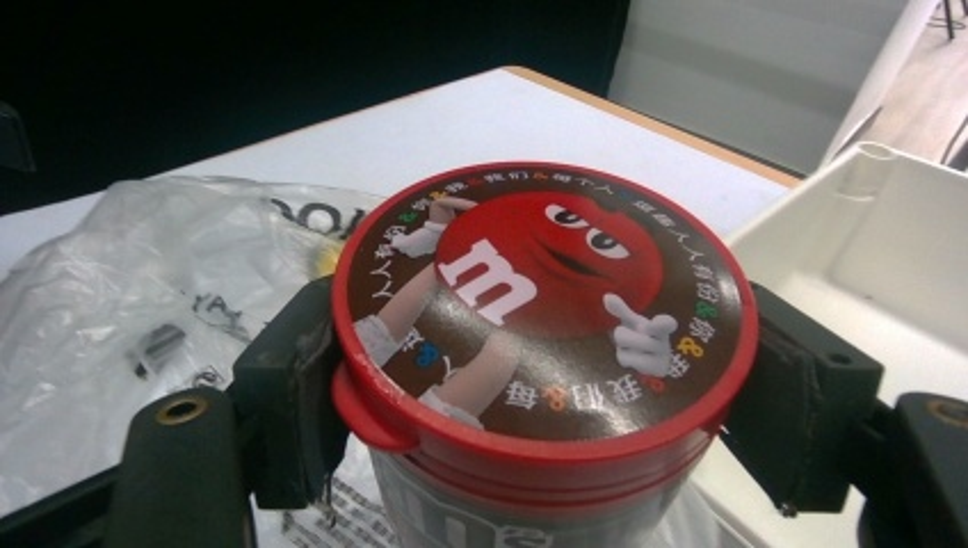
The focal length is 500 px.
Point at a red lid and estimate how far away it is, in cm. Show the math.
Location: (546, 311)
Edge pixels: (336, 318), (754, 309)
Span in pixels = sqrt((754 - 336)**2 + (318 - 309)**2) = 418 px
True span ~ 5.3 cm
Distance from the camera = focal length * true span / span in pixels = 500 * 5.3 / 418 = 6.3 cm
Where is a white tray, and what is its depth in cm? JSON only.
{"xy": [854, 247], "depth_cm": 28.5}
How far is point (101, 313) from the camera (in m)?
0.23
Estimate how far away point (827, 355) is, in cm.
6.3
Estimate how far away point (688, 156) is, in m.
0.41
